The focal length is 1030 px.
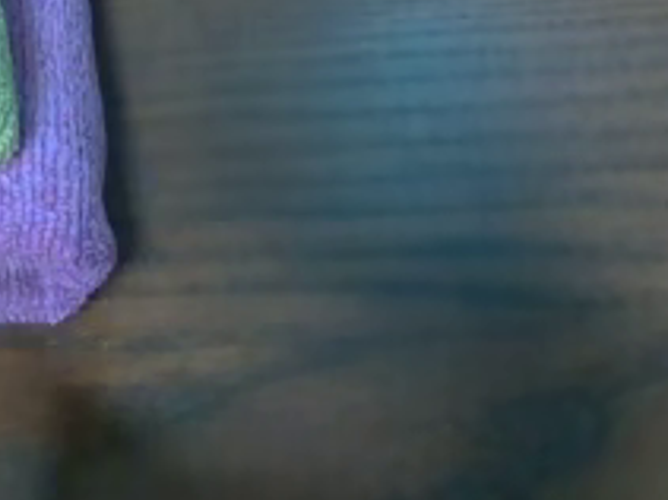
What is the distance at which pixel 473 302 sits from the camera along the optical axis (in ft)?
0.618

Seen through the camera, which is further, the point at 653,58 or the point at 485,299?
the point at 653,58

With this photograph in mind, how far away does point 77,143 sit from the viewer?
169 mm

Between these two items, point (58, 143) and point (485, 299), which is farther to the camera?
point (485, 299)

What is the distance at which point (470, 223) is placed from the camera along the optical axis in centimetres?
19.4

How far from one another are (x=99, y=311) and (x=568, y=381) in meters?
0.082

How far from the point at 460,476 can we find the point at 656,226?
0.192ft

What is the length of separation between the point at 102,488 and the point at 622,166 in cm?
11.1

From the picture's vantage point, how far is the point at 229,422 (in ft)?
0.585

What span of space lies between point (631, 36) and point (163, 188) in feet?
0.318

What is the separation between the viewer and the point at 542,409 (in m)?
0.181

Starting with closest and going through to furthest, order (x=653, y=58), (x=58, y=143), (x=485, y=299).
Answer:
(x=58, y=143), (x=485, y=299), (x=653, y=58)

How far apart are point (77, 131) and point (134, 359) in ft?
0.139

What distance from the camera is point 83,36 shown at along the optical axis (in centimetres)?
18.3

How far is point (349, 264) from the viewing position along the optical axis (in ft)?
0.625

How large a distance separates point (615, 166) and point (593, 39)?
0.028 metres

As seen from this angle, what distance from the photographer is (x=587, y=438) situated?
0.587 ft

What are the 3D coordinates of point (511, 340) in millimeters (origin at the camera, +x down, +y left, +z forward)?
(15, -29, 185)

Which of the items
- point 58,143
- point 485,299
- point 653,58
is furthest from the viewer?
point 653,58

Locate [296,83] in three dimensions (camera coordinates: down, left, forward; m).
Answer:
(-0.033, 0.008, 0.206)

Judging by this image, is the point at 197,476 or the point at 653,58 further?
the point at 653,58

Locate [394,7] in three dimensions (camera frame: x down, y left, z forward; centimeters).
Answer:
(-5.0, -1.2, 21.4)

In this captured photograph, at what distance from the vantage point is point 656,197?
7.77 inches
